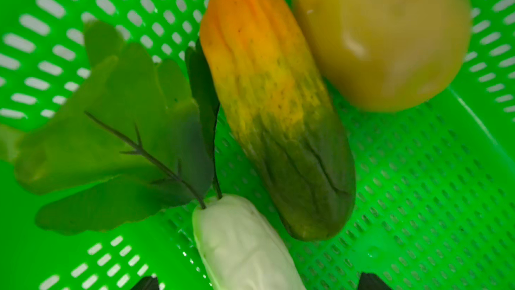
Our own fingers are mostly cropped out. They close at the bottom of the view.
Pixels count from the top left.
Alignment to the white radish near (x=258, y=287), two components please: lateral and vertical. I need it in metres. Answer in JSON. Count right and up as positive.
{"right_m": 0.002, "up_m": -0.013}

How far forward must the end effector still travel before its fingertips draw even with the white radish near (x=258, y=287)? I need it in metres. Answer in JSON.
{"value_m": 0.009}

